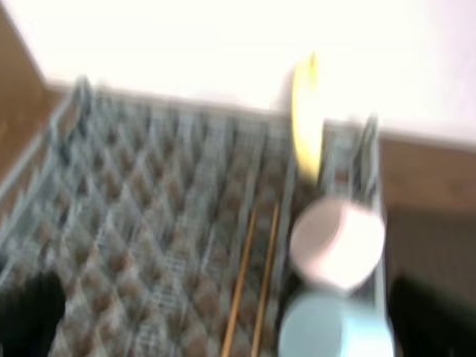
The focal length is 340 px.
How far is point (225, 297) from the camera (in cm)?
43.7
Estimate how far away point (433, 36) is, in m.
0.465
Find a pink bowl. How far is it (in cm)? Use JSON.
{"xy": [337, 238], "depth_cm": 36.4}
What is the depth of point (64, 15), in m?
0.578
